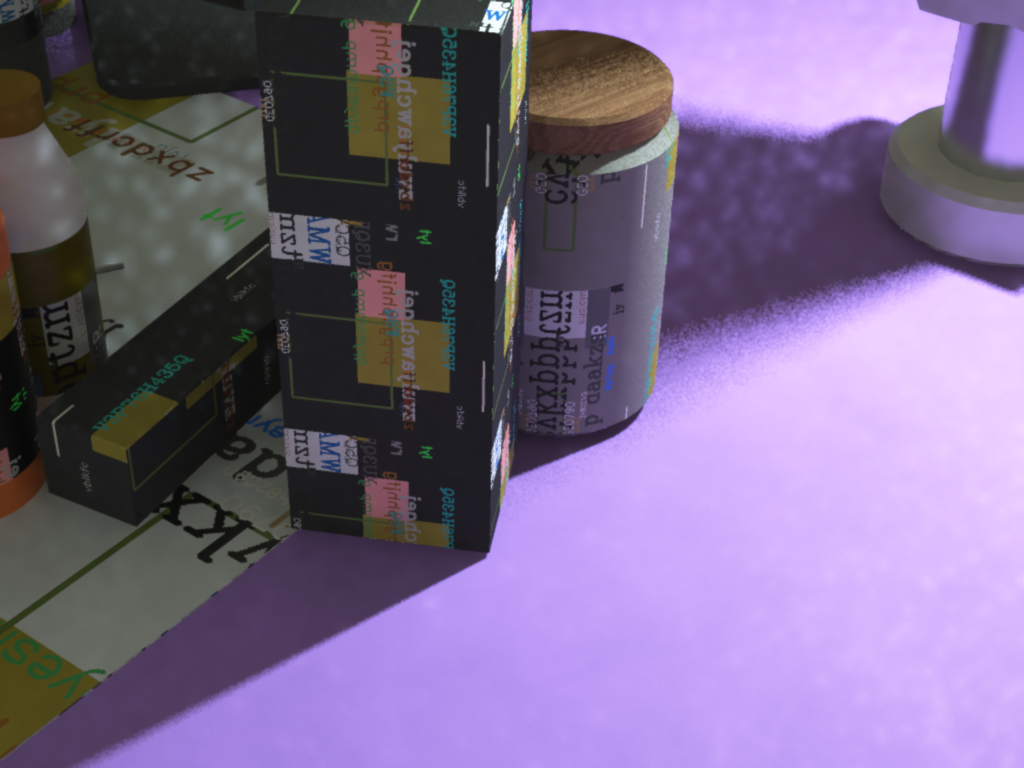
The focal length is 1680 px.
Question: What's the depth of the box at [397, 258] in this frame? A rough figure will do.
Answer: 554 mm

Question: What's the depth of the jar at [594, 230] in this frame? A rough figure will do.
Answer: 620 mm

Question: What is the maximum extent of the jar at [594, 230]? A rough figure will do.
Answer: 156 mm

